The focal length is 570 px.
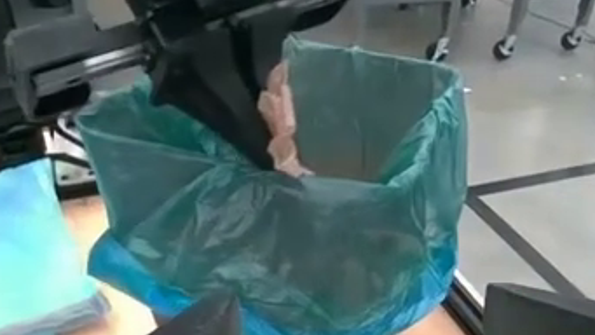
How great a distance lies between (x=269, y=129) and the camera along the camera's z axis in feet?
0.90

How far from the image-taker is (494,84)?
3.08m

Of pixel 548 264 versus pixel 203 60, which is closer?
pixel 203 60

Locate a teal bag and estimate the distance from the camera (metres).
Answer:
(290,248), 0.260 metres

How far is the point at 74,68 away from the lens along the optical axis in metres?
0.24

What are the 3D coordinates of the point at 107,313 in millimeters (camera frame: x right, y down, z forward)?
(-172, 132, 503)

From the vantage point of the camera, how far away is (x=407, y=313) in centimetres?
25.3

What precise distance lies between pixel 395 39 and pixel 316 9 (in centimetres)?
330.4

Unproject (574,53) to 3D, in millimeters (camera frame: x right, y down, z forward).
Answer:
(1730, -710, 3534)

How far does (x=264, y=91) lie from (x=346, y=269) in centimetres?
9.3

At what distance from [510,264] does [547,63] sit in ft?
6.53

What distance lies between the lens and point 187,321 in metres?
0.09

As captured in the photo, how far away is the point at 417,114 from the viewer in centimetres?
41.6

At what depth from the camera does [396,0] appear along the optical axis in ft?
10.10

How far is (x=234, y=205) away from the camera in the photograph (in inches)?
10.45

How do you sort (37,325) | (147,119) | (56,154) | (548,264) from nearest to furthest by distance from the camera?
(147,119), (37,325), (56,154), (548,264)

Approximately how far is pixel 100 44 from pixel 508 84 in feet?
10.23

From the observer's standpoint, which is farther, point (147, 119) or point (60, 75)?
point (147, 119)
